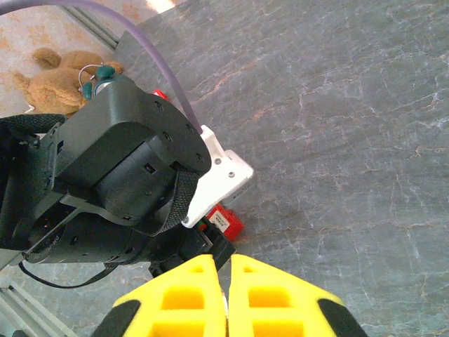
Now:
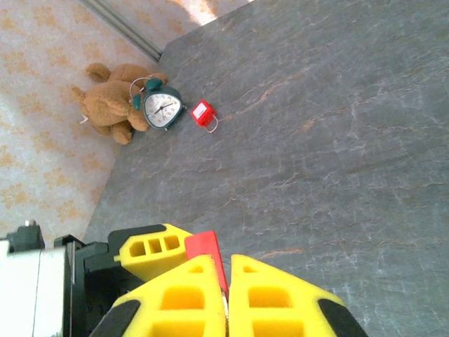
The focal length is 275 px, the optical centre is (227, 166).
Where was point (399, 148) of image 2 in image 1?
[341, 137]
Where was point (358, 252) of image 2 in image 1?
[301, 239]
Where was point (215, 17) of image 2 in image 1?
[173, 4]
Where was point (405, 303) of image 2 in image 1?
[341, 286]
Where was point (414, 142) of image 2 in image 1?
[354, 131]
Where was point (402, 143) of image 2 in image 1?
[343, 132]
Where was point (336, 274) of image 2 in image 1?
[280, 261]
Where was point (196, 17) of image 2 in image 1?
[153, 4]
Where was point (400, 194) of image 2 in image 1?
[340, 182]
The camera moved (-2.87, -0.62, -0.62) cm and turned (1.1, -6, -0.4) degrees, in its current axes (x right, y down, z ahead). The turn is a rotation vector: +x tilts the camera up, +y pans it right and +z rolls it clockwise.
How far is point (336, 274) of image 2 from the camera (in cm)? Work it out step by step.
Match in image 1: (280, 261)
Lens distortion: small
Without the rotation = (280, 261) rotated by (-1.1, 6, 0.4) degrees = (310, 270)
Disparity in x = 310 - 336 = -26 px
Pixels from centre = 310 - 227 = 83 px
Depth = (focal length * move right - pixels from centre * move ahead) / disparity = (275 * (-2.87) - 83 * (-0.62)) / (-26) = (-789.25 - (-51.46)) / (-26) = -737.79 / (-26) = 28.4 cm
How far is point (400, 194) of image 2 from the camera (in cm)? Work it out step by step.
Match in image 1: (340, 182)
Lens distortion: small
Without the rotation = (340, 182) rotated by (-1.1, 6, 0.4) degrees = (375, 189)
Disparity in x = 375 - 400 = -25 px
Pixels from centre = 375 - 227 = 148 px
Depth = (focal length * move right - pixels from centre * move ahead) / disparity = (275 * (-2.87) - 148 * (-0.62)) / (-25) = (-789.25 - (-91.76)) / (-25) = -697.49 / (-25) = 27.9 cm
